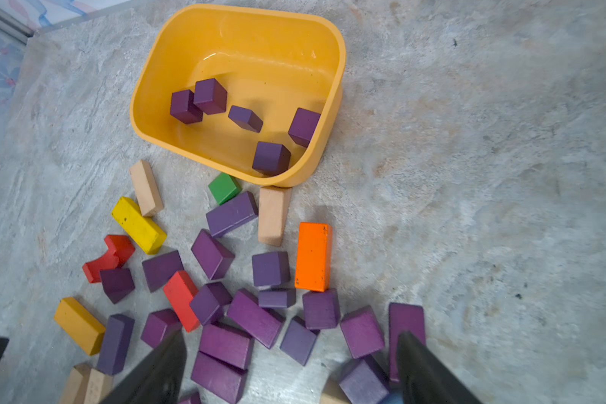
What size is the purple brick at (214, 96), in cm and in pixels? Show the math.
Physical size ~ 3.9 cm
Opposite edges: (194, 96), (227, 96)
Size in the image = 227 - 194 = 33 px
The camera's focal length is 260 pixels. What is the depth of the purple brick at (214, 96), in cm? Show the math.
Depth = focal length * physical size / size in the image = 260 * 3.9 / 33 = 30.7 cm
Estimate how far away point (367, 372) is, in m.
0.219
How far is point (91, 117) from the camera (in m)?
0.442
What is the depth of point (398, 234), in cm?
25.6
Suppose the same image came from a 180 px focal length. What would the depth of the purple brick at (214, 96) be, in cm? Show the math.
Depth = focal length * physical size / size in the image = 180 * 3.9 / 33 = 21.3 cm
